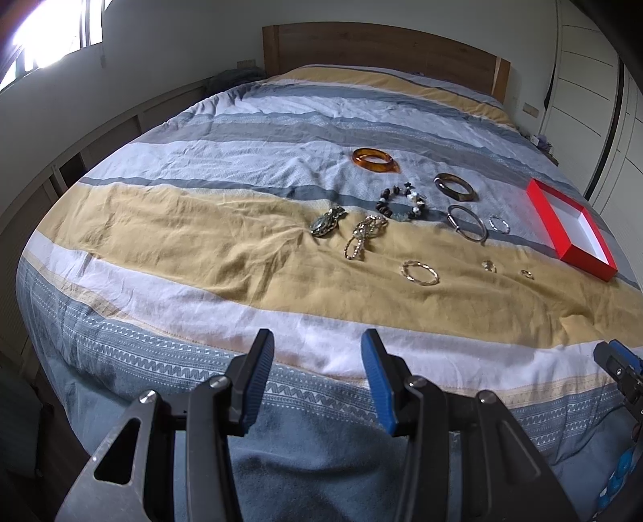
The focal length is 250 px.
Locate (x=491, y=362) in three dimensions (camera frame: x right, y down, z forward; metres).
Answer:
(0.157, 0.084, 0.172)

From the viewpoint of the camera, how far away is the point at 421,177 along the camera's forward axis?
0.369 m

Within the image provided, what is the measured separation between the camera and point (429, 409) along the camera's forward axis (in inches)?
2.39

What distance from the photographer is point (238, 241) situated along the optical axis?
0.873 ft

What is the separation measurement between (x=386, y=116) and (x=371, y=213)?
55.7 cm

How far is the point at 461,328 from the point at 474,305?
0.032m

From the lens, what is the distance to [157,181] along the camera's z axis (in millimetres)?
357

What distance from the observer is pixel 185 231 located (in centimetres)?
27.7

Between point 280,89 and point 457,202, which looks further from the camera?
point 280,89

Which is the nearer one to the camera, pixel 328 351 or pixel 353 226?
pixel 328 351

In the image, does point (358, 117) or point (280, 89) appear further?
point (280, 89)

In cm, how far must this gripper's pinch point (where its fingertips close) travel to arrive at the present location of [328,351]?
6.5

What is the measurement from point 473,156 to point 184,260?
0.639 meters

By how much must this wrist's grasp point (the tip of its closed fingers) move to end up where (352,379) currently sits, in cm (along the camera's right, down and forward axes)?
(2.6, 4.7, 4.1)

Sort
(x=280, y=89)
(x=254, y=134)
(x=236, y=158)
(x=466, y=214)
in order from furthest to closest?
(x=280, y=89)
(x=254, y=134)
(x=236, y=158)
(x=466, y=214)

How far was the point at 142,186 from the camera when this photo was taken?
347 mm

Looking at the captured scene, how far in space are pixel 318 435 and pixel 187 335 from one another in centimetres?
14.2

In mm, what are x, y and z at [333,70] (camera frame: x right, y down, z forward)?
(93, -1198, 1115)

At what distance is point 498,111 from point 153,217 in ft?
5.810

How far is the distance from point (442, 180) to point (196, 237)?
395 millimetres

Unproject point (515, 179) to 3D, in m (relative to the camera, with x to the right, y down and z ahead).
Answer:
(0.468, -0.216, 0.418)

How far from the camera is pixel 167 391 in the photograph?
138 mm

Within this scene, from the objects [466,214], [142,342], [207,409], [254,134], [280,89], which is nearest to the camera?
[207,409]

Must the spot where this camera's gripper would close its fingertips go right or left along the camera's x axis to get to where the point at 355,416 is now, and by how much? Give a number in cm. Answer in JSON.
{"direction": "right", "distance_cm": 2.4}

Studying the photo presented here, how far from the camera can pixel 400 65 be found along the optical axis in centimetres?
120.9

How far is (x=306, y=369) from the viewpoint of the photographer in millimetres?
179

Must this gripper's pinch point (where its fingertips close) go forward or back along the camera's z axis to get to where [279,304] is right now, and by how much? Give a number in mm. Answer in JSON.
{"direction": "forward", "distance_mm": 89}
